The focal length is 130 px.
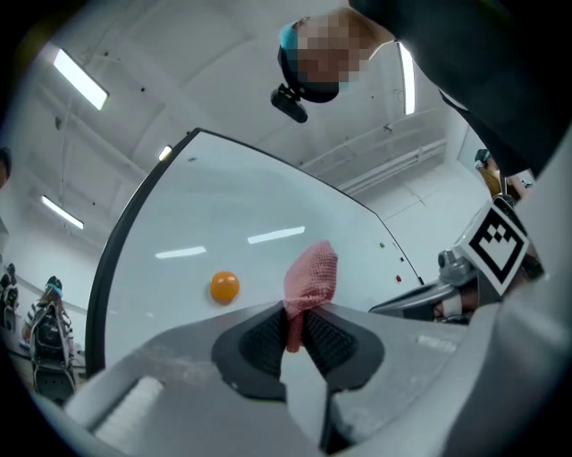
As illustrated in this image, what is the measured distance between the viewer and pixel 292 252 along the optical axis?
0.222 metres

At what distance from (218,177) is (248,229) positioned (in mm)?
149

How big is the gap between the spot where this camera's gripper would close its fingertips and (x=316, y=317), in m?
0.033

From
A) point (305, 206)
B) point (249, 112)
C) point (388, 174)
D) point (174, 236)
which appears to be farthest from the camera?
point (388, 174)

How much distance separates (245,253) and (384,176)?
9.730 feet

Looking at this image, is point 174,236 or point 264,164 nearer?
point 174,236

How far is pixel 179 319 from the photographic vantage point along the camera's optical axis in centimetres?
9.0

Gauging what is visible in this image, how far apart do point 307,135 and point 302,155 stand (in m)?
0.361

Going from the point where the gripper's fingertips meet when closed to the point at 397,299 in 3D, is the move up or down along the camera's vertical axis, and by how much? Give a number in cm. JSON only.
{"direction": "down", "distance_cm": 4.4}

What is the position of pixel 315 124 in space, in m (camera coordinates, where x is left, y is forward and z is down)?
(-0.424, 1.729, -1.619)

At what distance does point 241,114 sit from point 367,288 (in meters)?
2.369

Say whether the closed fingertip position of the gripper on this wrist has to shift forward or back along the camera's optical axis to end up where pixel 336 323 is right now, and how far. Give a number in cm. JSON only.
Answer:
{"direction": "back", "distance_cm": 4.6}

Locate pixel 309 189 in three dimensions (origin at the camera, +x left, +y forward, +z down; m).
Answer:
(-0.077, 0.465, -0.145)

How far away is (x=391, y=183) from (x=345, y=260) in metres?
2.778

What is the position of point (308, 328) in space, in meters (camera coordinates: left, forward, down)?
(-0.016, 0.090, 0.076)

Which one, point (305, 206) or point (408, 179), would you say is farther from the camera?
point (408, 179)

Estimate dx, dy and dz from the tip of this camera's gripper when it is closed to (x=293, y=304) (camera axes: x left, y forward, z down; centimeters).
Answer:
(0.4, -1.5, 0.3)

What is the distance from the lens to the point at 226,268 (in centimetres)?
14.9

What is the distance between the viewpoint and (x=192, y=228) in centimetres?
15.8

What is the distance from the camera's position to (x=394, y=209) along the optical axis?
1969 millimetres

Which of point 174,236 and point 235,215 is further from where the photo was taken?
point 235,215

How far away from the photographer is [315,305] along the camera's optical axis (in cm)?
9.3

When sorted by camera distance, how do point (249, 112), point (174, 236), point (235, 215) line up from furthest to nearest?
1. point (249, 112)
2. point (235, 215)
3. point (174, 236)

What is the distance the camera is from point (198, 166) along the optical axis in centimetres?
25.2

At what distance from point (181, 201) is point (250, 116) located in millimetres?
2187

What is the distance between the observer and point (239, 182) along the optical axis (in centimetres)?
28.1

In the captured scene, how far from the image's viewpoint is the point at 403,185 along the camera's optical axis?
1993 mm
